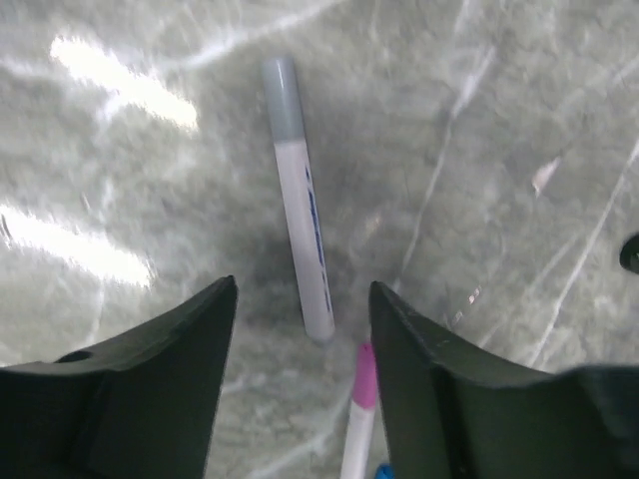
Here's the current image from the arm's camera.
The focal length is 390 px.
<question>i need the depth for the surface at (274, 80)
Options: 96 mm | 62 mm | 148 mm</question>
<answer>148 mm</answer>
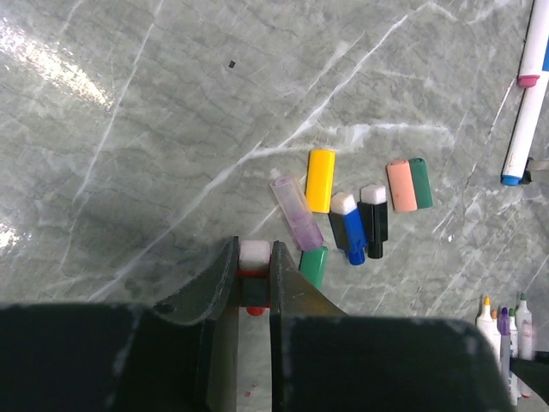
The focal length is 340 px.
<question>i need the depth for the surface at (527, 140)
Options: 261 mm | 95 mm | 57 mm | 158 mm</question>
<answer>261 mm</answer>
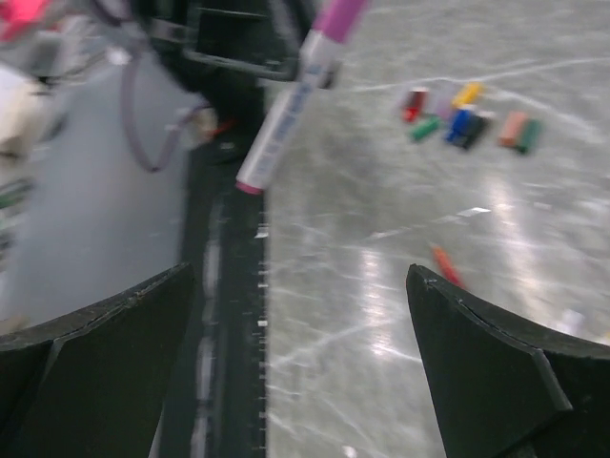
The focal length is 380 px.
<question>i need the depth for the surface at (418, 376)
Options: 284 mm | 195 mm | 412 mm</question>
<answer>284 mm</answer>
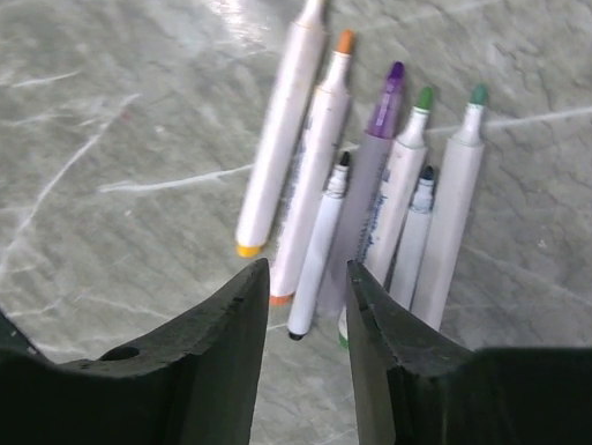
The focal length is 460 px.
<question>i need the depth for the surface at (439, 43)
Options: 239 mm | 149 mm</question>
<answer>149 mm</answer>
